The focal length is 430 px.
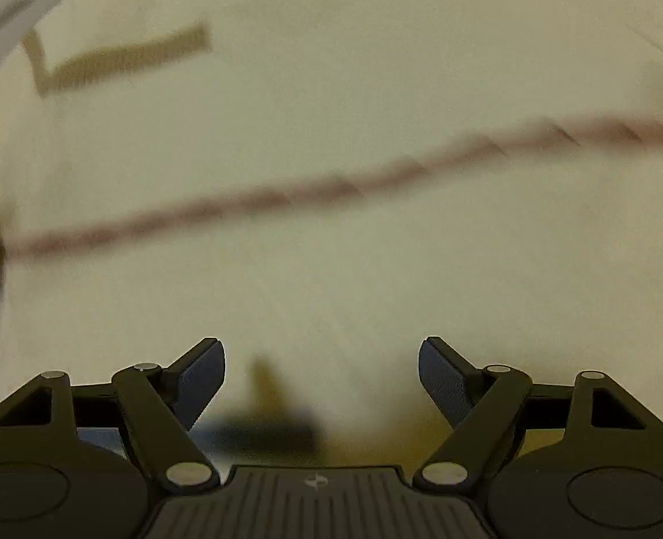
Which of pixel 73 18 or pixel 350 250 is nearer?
pixel 350 250

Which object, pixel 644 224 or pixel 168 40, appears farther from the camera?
pixel 168 40

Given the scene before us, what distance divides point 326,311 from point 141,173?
117 mm

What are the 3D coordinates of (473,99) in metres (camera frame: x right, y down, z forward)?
(0.062, -0.074, 0.172)

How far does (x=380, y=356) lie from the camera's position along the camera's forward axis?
0.165m

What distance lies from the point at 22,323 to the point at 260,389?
0.151 meters

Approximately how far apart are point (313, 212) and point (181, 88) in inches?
4.06

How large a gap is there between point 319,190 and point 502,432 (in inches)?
5.20

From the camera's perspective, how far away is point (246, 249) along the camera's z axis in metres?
0.182

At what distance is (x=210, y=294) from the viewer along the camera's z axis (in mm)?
183

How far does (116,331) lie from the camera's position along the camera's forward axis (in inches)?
7.43

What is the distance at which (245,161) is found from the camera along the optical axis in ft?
0.621

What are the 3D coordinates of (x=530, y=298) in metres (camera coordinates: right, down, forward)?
(0.077, 0.012, 0.156)

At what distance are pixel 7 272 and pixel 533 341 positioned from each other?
281mm

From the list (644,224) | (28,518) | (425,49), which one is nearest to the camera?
(28,518)

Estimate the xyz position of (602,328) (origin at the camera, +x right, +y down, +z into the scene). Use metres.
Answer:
(0.108, 0.024, 0.147)

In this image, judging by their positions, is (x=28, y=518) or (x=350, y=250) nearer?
(x=28, y=518)

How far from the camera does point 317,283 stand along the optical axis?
174 millimetres

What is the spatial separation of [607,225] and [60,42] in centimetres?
33.9

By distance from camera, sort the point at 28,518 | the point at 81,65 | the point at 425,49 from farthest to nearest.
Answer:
the point at 81,65, the point at 425,49, the point at 28,518

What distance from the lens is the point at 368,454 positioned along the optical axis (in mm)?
162

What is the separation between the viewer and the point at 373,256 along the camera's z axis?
0.171 m

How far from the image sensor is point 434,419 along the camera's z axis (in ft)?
0.520
